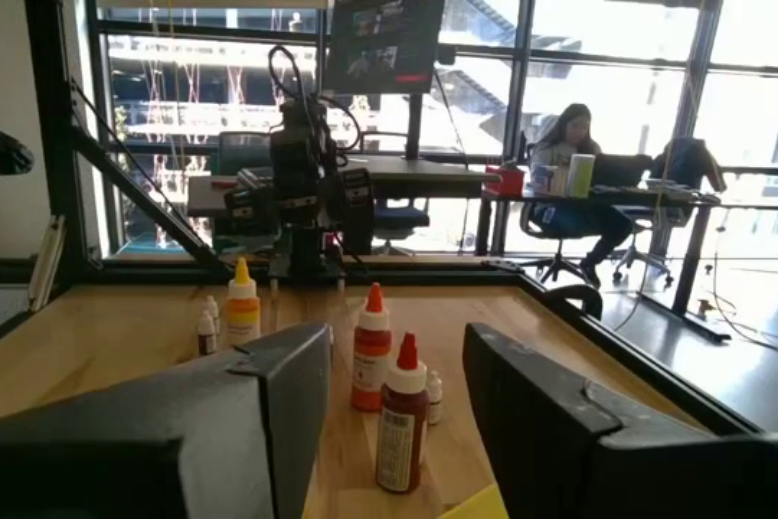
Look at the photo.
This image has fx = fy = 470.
Query: Where does the red-capped bottle at <405, 402> lie vertically with respect to the gripper's line of approach, according to the wrist camera?
Result: down: 14.7 centimeters
Query: Should the hand be moved left or right to match up with the tall yellow bottle at <242, 304>?
Result: left
Query: After going 44 centimeters forward, am I still short of the tall yellow bottle at <242, 304>? Answer yes or no.
Result: no
Query: What forward distance along the gripper's pointing direction separates the fingertips from the red-capped bottle at <405, 402>?
Result: 16.9 centimeters
Query: Which way to the red-capped bottle at <405, 402> from the tool tip, left or right?
Result: right
